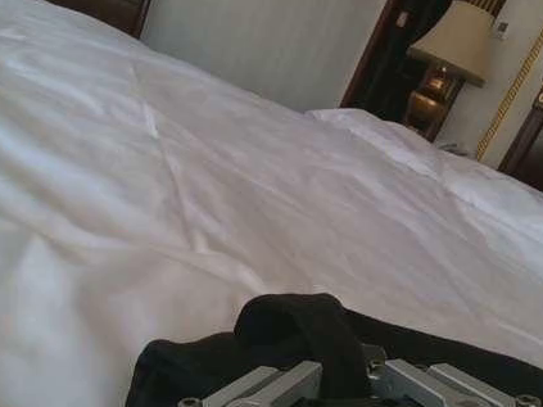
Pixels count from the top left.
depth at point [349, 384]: 16 centimetres
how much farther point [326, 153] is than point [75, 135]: 49 centimetres
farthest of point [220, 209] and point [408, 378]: point [220, 209]
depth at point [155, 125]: 67 centimetres
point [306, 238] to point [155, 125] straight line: 27 centimetres
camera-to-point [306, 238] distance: 52 centimetres
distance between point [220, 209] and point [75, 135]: 17 centimetres
